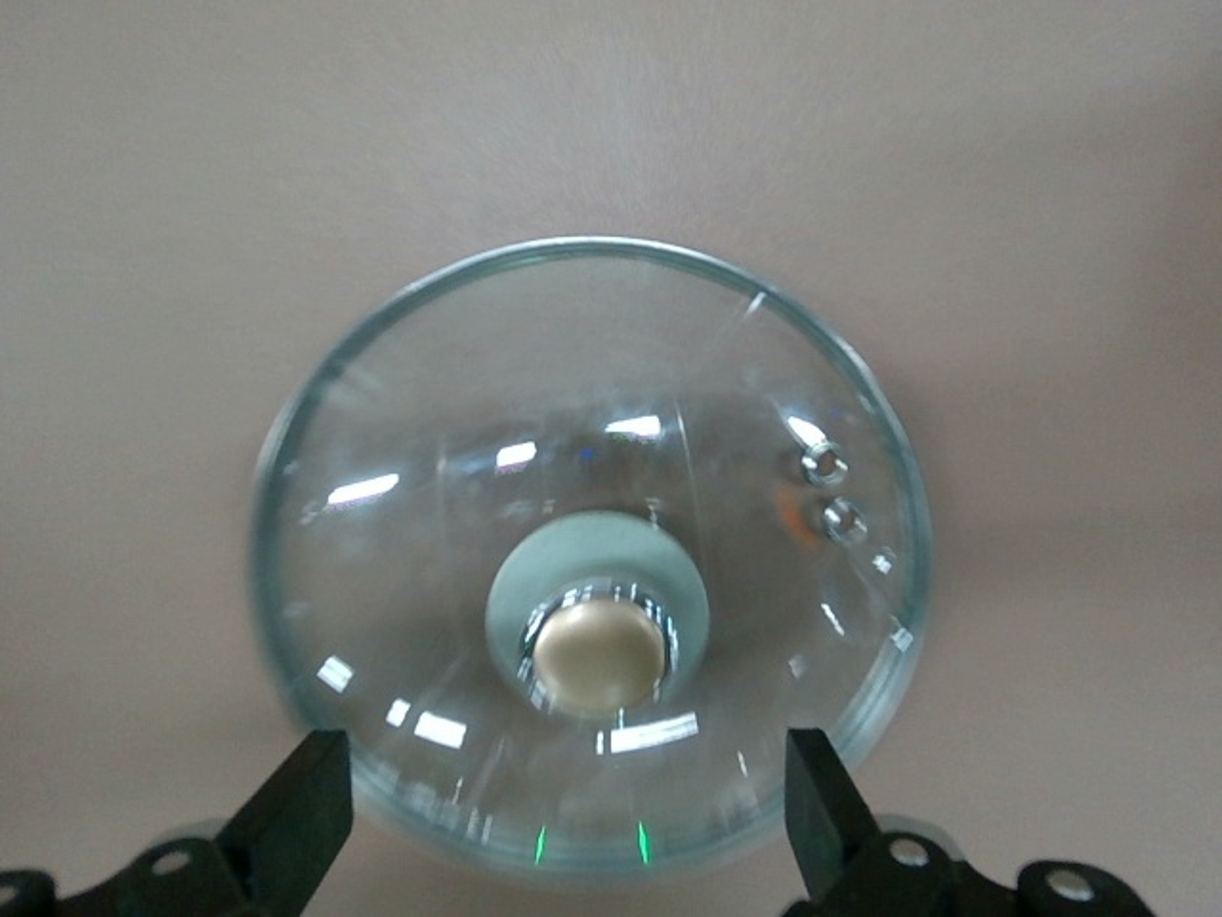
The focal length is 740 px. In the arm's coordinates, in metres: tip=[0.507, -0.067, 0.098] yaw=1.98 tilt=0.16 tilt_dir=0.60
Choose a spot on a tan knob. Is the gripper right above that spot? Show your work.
Tan knob: pixel (600, 650)
Where the gripper would land: (575, 653)
Offset right in the picture ≈ 0.007 m
Offset up in the picture ≈ 0.001 m
Picture right, in the arm's axes = (cos(yaw), sin(yaw)) = (cos(1.98), sin(1.98)) = (-0.398, 0.917)
Picture up, in the arm's axes = (-sin(yaw), cos(yaw)) = (-0.917, -0.398)
Move = offset right × picture right + offset up × picture up = 0.007 × (-0.398, 0.917) + 0.001 × (-0.917, -0.398) = (-0.004, 0.006) m
Goal = tip + move = (0.507, -0.067) + (-0.004, 0.006) = (0.503, -0.061) m
Length of the move = √((-0.004)² + 0.006²) = 0.007 m
Lined up (within 0.02 m)? 0.007 < 0.02, so yes
